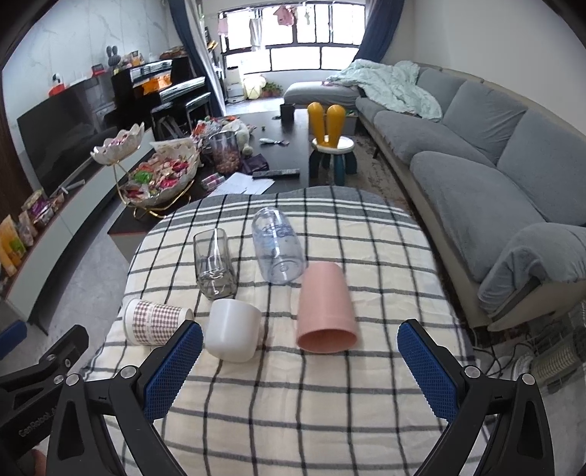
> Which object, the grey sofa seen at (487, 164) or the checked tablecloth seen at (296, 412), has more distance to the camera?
The grey sofa
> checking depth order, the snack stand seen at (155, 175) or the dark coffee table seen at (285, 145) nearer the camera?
The snack stand
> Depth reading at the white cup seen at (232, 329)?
0.254 metres
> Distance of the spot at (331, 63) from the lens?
3.625 metres
